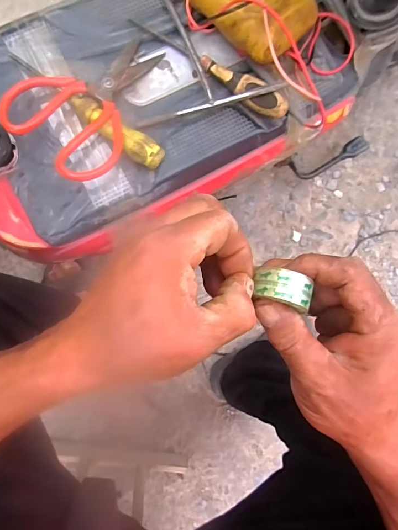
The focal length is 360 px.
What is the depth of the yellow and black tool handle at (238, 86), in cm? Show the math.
Edge pixels: (200, 57), (286, 114)
Actual size across the view ≈ 12.1 cm
Size in the image = √((286 − 200)² + (114 − 57)²) = 103 px
Depth = focal length × actual size ÷ size in the image = 360 × 12.1 ÷ 103 = 42.3 cm
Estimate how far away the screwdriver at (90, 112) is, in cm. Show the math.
Edge pixels: (9, 54), (160, 163)
Actual size across the view ≈ 21.1 cm
Size in the image = √((160 − 9)² + (163 − 54)²) = 186 px
Depth = focal length × actual size ÷ size in the image = 360 × 21.1 ÷ 186 = 40.8 cm
